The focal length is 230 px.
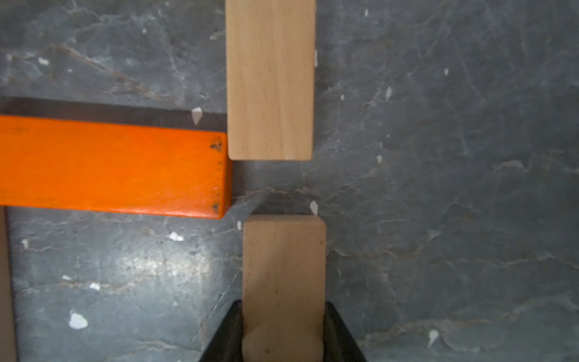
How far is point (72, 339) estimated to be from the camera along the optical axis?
9.6 cm

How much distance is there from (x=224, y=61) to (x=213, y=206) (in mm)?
52

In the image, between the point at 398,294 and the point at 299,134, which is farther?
the point at 398,294

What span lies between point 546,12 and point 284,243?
13.2cm

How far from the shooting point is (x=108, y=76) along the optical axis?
0.282 feet

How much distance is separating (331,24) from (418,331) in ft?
0.420

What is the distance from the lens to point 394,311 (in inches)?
4.04

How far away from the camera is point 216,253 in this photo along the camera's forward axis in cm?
9.6

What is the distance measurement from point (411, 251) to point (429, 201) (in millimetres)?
21

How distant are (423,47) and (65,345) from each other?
0.619ft

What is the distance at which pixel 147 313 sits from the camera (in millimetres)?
97

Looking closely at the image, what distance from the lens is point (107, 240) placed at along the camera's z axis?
93mm

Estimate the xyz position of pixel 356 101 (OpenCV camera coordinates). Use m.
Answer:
(0.027, -0.030, 0.092)

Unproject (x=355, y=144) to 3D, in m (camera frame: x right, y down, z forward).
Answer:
(0.027, -0.014, 0.094)

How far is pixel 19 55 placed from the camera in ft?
0.274

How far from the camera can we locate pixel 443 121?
9.5 centimetres

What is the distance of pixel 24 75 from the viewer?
0.085 meters

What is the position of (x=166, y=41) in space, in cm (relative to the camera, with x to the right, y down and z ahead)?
(-4.7, -4.9, 8.6)

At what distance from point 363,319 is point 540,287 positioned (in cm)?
8.1

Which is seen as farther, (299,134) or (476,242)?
(476,242)

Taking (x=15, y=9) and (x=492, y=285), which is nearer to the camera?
(x=15, y=9)
